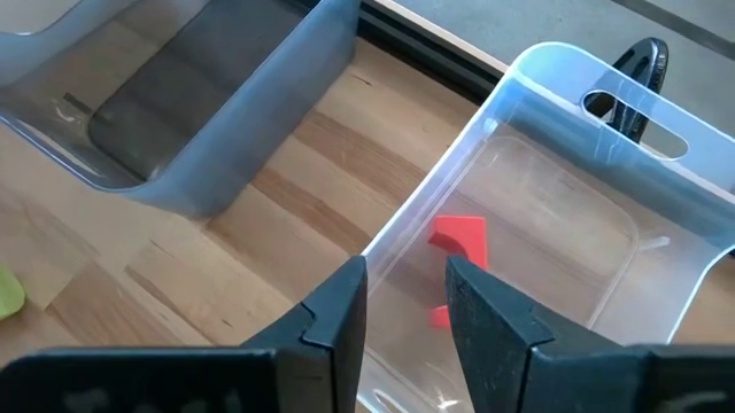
1. Does the grey bin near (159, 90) appear on the left or right relative to the tool tip?
Left
